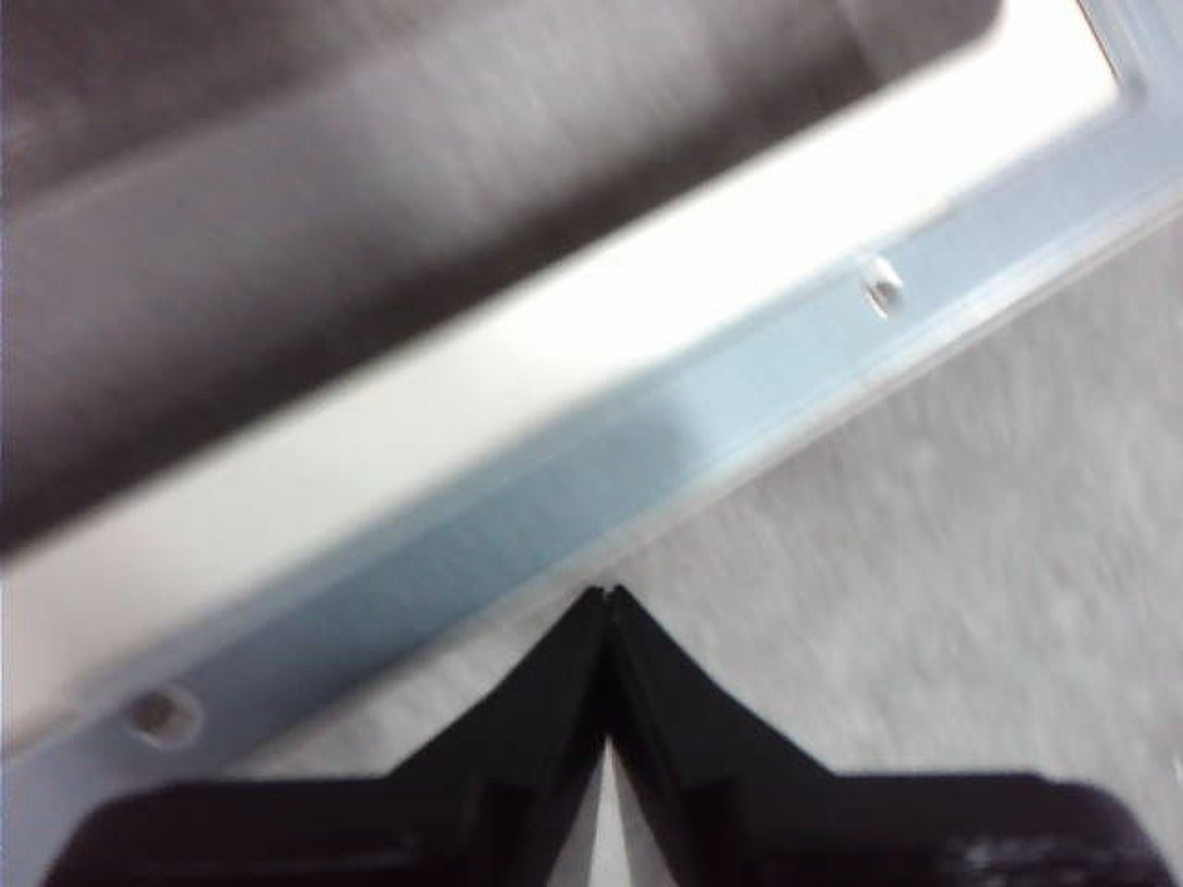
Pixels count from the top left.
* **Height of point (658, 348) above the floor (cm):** 4.5
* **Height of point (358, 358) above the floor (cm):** 0.0
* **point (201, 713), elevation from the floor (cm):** 4.7
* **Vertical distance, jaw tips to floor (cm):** 5.0
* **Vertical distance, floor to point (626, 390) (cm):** 4.5
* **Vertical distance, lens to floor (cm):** 17.1
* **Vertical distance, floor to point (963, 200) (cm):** 4.4
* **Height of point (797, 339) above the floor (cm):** 4.5
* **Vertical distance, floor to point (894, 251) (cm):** 4.5
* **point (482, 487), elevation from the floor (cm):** 4.5
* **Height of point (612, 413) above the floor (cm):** 4.5
